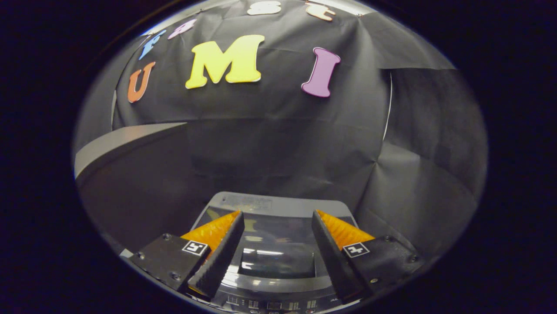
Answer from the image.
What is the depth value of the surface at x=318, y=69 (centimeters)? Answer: Approximately 41.0 cm.
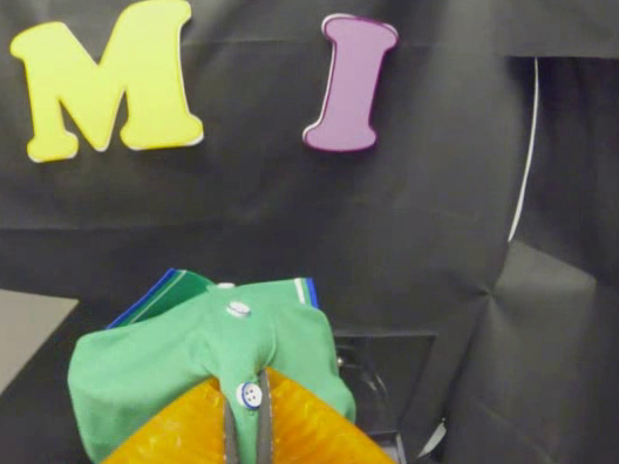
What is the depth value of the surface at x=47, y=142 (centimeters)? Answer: Approximately 56.0 cm.
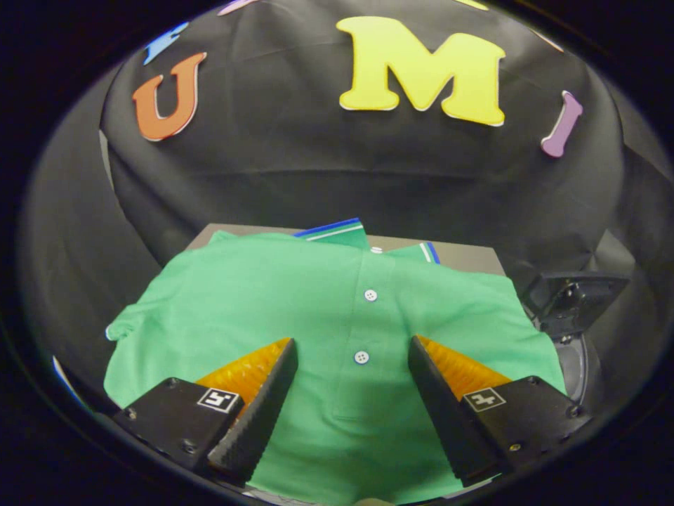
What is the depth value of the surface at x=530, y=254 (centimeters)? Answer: Approximately 62.1 cm.
